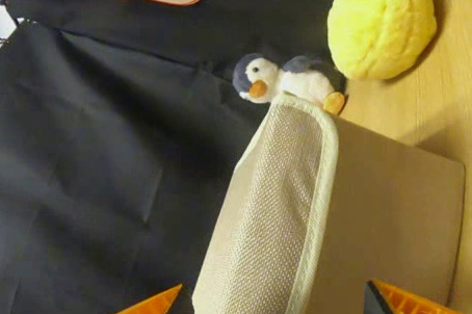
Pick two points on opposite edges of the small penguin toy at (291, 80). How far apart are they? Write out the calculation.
Actual size ≈ 18.9 cm
Edge pixels: (233, 72), (335, 87)
Apparent size = √((335 - 233)² + (87 - 72)²) = 103 px
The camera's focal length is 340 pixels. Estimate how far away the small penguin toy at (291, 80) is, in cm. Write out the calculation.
Distance = focal length × actual size / apparent size = 340 × 18.9 / 103 = 62.4 cm
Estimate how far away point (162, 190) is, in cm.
102.1
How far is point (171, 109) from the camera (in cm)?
110.7
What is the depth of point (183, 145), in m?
1.079
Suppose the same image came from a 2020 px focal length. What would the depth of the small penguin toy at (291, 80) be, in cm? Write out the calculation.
Distance = focal length × actual size / apparent size = 2020 × 18.9 / 103 = 370.7 cm
